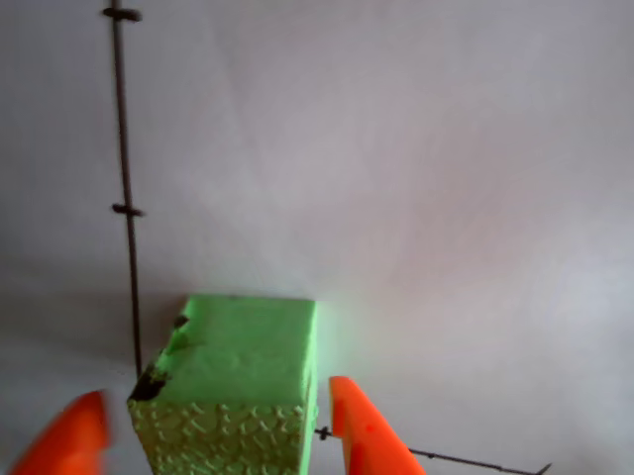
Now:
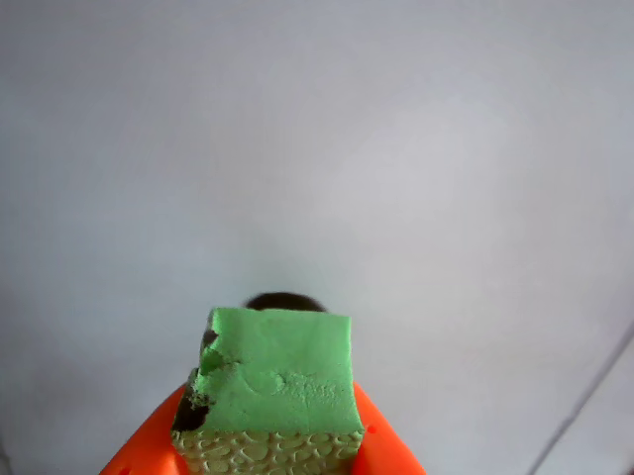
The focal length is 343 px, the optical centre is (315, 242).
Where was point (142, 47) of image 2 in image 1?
out of view
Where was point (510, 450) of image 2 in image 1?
out of view
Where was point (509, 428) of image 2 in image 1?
out of view
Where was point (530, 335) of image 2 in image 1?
out of view
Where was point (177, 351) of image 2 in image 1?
out of view
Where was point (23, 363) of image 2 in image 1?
out of view
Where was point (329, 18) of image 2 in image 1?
out of view
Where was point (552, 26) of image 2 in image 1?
out of view
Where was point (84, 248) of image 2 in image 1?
out of view
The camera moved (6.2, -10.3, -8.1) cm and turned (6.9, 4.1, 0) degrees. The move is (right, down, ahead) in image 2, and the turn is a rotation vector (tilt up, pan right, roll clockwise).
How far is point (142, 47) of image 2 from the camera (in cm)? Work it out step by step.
Same point in image 1: out of view, so can't triangulate
Estimated depth ≈ 7.9 cm
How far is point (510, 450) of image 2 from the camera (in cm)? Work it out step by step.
Same point in image 1: out of view, so can't triangulate
Estimated depth ≈ 12.6 cm
